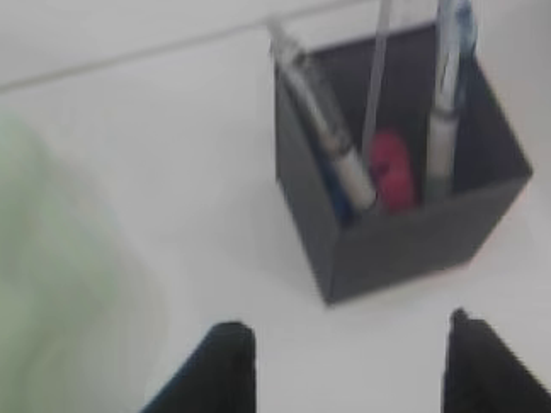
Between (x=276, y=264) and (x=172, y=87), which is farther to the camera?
(x=172, y=87)

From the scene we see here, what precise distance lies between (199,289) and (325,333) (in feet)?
0.194

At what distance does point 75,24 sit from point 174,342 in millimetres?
171

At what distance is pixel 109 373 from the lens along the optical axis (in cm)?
36.6

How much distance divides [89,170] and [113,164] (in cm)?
1.1

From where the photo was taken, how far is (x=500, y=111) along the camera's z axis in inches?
11.28

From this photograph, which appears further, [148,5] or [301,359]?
[148,5]

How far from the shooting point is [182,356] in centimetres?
36.8

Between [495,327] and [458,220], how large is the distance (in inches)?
3.79

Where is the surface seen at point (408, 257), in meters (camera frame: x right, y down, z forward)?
(0.053, 0.020, 0.330)

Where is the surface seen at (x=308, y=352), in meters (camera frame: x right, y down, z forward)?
(0.015, 0.063, 0.368)

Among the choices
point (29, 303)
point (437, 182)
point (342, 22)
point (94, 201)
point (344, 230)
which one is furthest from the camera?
point (342, 22)

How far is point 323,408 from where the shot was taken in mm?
360

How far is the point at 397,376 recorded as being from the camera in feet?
1.193

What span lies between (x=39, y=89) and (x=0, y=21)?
45mm

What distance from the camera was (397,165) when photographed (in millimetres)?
345

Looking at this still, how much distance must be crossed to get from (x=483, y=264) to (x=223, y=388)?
0.990ft

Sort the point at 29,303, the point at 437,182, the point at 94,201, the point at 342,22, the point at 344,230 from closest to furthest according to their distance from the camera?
the point at 344,230, the point at 437,182, the point at 29,303, the point at 94,201, the point at 342,22

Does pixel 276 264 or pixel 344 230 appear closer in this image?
pixel 344 230

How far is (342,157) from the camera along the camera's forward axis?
307mm

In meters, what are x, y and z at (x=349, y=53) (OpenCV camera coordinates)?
(0.027, -0.056, 0.303)

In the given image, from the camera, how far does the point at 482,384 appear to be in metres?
0.097

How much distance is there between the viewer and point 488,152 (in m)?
0.302
